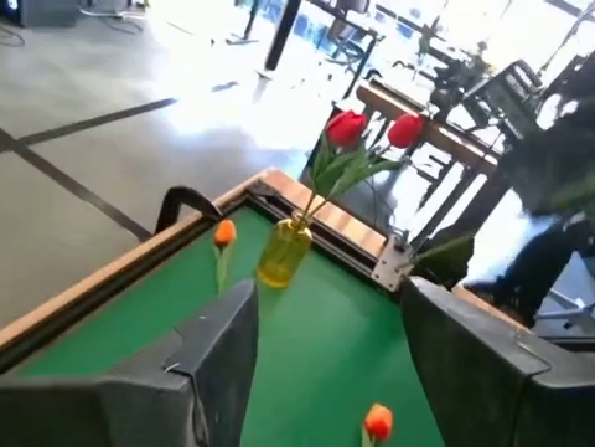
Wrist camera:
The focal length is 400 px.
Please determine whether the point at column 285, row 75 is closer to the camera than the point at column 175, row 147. No.
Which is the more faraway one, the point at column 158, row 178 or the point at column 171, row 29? The point at column 171, row 29.
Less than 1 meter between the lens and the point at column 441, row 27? No.
